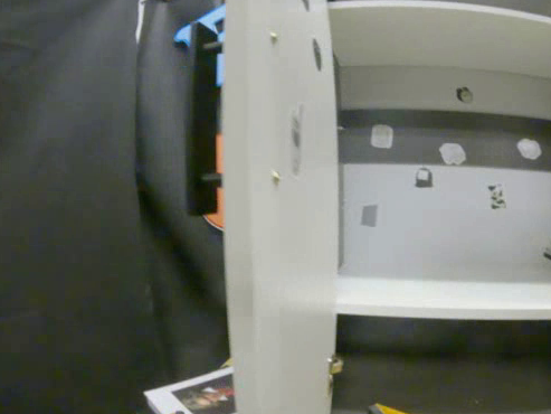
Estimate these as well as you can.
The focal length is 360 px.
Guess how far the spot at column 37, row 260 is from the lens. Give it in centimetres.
It's about 67.7 centimetres away.
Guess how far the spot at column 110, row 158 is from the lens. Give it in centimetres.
It's about 84.7 centimetres away.
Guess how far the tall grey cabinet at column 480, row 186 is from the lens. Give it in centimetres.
It's about 56.6 centimetres away.
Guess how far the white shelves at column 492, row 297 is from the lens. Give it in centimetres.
It's about 37.1 centimetres away.
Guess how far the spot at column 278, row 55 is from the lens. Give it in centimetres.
It's about 20.3 centimetres away.
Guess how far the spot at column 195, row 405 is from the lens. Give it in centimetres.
It's about 47.4 centimetres away.
